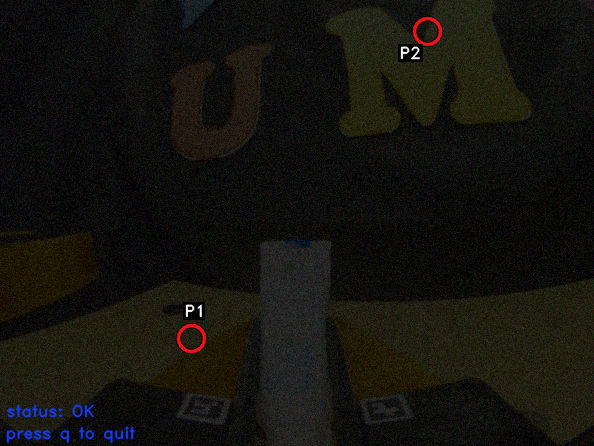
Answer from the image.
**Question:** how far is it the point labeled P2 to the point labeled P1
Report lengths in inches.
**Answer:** Roughly 30.6 in

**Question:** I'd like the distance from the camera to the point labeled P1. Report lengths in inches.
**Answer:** Roughly 17.6 in

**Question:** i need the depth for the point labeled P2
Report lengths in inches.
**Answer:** Roughly 16.9 in

